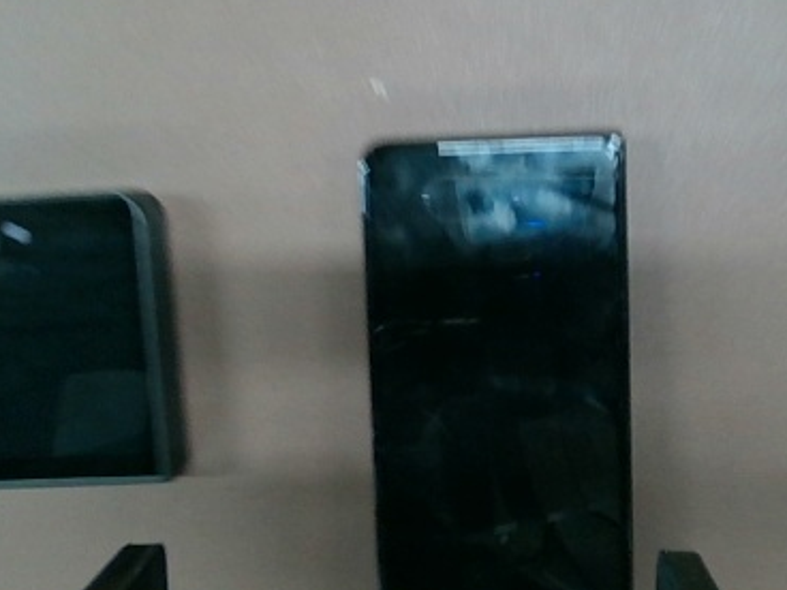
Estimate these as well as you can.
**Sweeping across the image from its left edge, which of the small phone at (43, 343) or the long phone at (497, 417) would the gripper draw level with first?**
the small phone

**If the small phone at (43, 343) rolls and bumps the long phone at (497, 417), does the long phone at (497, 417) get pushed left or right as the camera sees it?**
right

